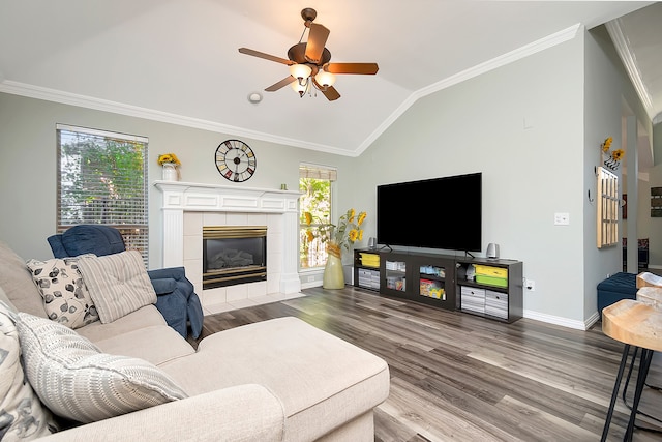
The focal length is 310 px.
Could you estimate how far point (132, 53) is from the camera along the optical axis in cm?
300

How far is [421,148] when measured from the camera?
454 cm

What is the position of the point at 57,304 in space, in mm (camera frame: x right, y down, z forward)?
(-1575, 482, 1770)

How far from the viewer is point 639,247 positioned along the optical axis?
22.9 ft

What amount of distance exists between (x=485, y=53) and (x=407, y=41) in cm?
97

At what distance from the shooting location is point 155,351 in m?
1.51

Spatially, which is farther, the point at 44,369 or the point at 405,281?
the point at 405,281

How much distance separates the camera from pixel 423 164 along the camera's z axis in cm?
450

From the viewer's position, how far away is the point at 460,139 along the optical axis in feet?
13.3

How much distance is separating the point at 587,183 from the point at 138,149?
492 centimetres

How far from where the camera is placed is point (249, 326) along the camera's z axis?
177 cm

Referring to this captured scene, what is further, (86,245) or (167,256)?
(167,256)

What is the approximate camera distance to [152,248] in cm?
365

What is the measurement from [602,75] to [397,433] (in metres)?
4.29

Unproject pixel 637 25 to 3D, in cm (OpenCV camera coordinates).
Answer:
(364, -232, 365)

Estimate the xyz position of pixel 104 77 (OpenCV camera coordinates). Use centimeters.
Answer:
(-229, -146, 312)

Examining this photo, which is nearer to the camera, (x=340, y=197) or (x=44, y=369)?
(x=44, y=369)

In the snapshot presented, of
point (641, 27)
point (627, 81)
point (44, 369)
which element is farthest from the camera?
point (627, 81)

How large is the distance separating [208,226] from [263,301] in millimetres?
1254

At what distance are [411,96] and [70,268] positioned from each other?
4.50 metres

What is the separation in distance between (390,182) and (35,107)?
14.3 ft

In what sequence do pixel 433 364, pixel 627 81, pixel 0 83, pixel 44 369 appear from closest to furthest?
pixel 44 369, pixel 433 364, pixel 0 83, pixel 627 81

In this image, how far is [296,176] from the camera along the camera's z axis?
4.94 meters
